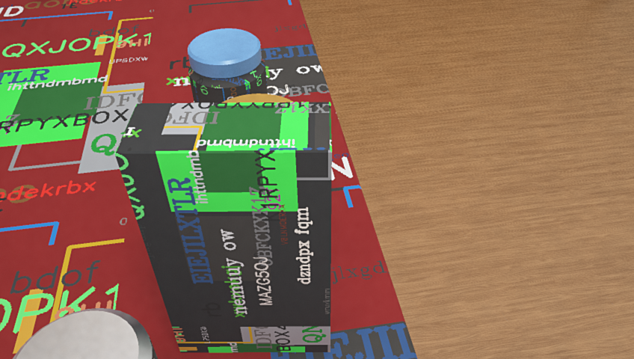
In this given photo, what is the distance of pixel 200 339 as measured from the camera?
1.119 feet

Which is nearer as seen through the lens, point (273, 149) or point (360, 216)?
point (273, 149)

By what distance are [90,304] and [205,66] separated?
0.186 meters

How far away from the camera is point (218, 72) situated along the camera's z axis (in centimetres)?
40.4

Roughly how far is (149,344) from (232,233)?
0.079m

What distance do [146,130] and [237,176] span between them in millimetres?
47

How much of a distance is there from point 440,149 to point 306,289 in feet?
5.405

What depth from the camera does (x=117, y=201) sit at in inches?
17.96

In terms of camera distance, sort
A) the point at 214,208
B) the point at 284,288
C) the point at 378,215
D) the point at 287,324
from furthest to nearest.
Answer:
1. the point at 378,215
2. the point at 287,324
3. the point at 284,288
4. the point at 214,208

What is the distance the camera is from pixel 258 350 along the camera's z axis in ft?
1.144

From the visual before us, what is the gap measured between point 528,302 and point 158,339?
1.259 meters

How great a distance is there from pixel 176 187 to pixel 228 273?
6.5 cm

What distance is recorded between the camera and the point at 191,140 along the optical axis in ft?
0.812

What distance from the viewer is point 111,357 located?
20.1 centimetres

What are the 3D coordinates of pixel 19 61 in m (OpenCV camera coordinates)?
(-0.340, -0.134, 0.630)

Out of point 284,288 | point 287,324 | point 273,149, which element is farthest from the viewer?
point 287,324

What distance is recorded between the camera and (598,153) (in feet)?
6.102

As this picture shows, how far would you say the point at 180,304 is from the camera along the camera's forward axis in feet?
1.037

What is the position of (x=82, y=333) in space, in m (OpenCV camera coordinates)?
(-0.089, 0.058, 0.209)

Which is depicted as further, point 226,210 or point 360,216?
point 360,216

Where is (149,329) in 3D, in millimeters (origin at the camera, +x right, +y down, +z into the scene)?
(-111, 99, 365)

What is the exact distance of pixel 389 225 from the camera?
63.99 inches

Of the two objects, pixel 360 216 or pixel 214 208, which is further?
pixel 360 216
